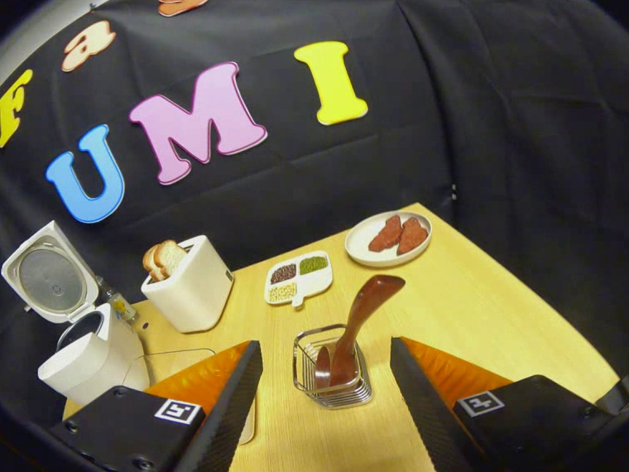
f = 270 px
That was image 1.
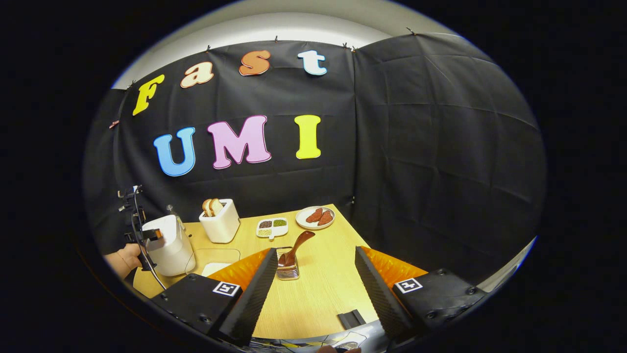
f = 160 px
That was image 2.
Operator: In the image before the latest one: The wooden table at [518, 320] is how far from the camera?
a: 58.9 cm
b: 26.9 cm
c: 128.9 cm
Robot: b
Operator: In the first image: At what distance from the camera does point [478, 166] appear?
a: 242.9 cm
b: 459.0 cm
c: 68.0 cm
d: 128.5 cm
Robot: c
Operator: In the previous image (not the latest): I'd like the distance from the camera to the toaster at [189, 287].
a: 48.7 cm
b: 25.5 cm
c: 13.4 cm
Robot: a
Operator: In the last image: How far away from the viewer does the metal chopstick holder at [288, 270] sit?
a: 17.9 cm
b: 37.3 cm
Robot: b
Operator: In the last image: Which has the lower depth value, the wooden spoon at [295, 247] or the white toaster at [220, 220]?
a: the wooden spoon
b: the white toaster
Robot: a
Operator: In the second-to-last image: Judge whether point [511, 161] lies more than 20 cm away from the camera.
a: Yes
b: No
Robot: a
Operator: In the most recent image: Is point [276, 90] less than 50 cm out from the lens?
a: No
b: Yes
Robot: a
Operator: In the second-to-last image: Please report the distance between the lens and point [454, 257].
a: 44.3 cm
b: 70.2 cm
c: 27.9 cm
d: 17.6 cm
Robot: a
